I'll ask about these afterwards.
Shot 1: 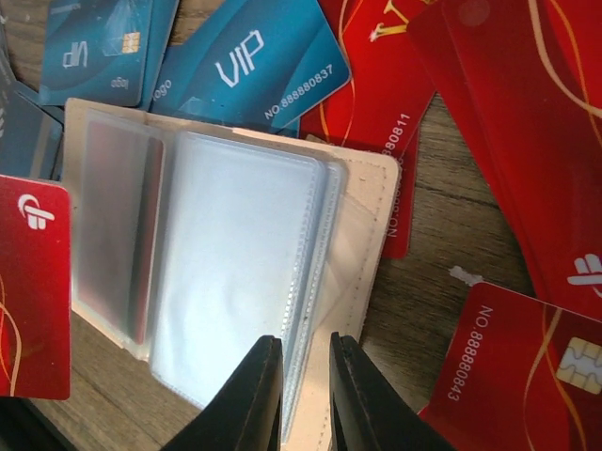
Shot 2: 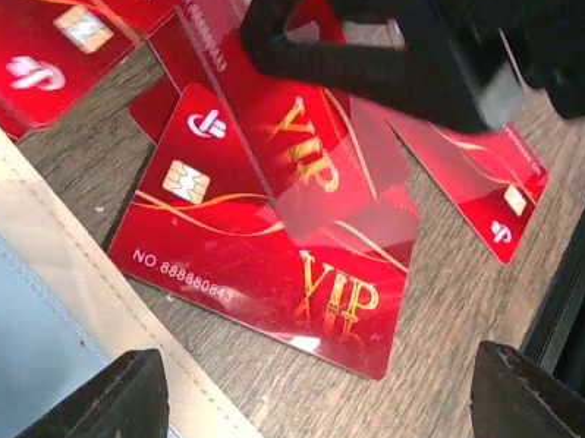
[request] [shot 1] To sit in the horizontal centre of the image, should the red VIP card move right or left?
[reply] right
